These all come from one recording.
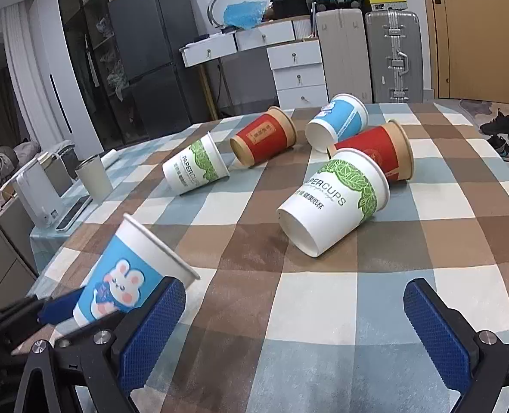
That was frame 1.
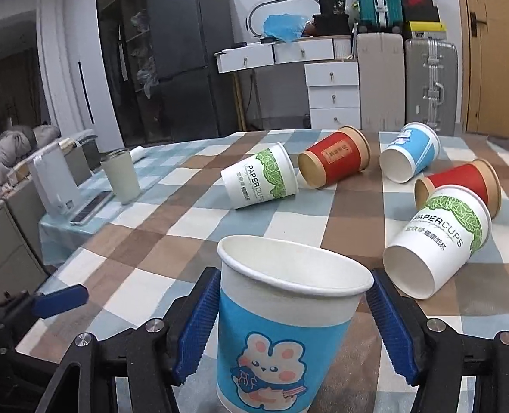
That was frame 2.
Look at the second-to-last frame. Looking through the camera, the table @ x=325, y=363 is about 16 cm away.
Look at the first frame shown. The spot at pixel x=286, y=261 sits 26 cm from the camera.
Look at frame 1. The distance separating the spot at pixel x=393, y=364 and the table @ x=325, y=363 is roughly 5 cm.
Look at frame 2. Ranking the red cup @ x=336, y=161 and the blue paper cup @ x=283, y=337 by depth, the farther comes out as the red cup.
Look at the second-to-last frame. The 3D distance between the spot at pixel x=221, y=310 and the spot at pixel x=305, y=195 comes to 13 cm.
